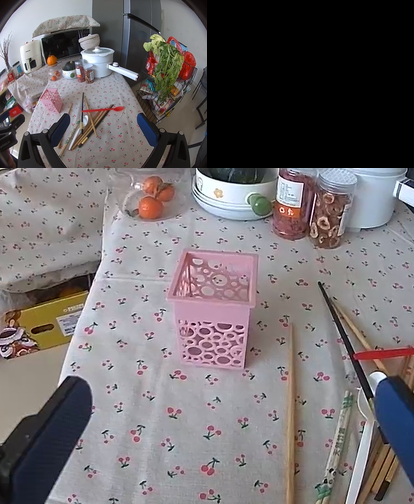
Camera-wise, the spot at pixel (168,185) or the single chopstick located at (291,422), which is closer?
the single chopstick located at (291,422)
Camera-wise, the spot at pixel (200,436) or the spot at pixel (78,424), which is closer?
the spot at pixel (78,424)
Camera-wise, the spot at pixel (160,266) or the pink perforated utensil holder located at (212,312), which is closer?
the pink perforated utensil holder located at (212,312)
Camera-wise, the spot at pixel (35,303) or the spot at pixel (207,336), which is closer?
the spot at pixel (207,336)
